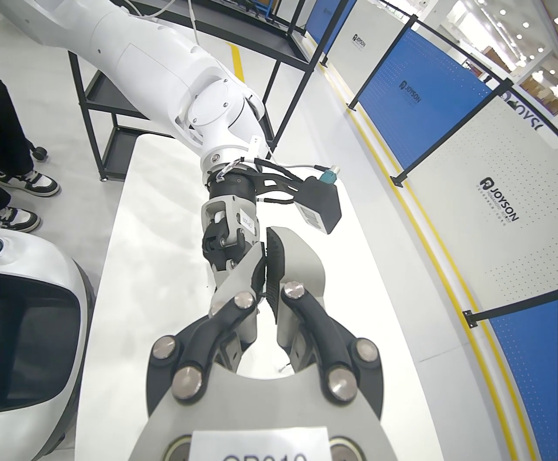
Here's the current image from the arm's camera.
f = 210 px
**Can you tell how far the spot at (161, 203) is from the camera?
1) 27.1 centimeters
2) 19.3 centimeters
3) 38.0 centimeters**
3)

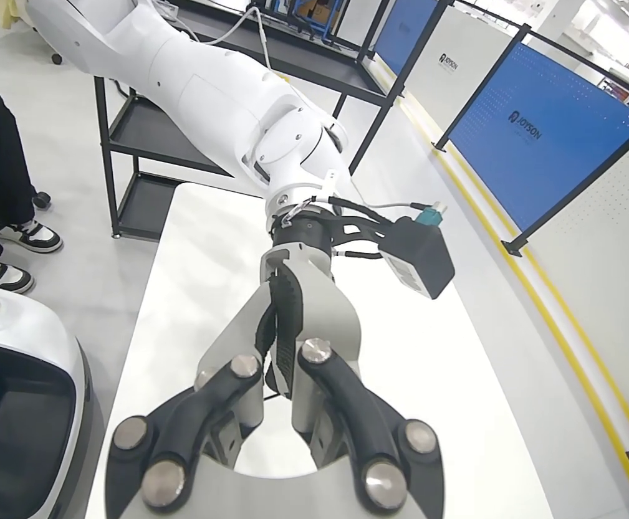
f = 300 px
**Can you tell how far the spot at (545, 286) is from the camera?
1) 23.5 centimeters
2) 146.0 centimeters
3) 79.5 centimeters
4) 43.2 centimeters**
2)

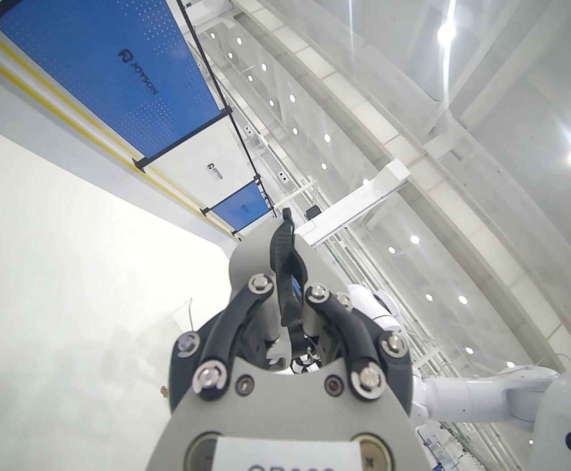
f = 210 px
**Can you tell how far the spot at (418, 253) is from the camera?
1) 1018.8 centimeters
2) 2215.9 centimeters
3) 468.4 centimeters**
3)

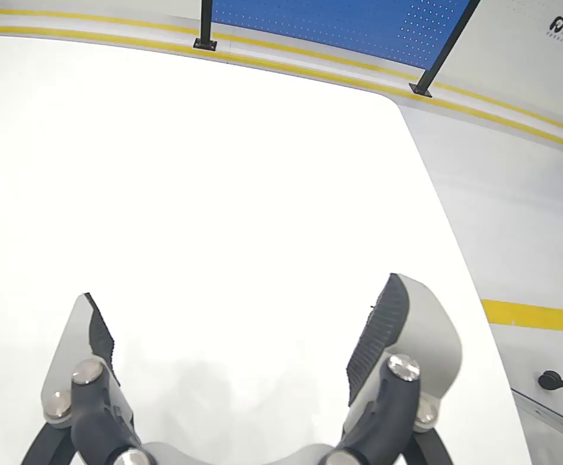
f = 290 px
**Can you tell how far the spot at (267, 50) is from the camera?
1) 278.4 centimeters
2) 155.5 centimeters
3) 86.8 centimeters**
2)

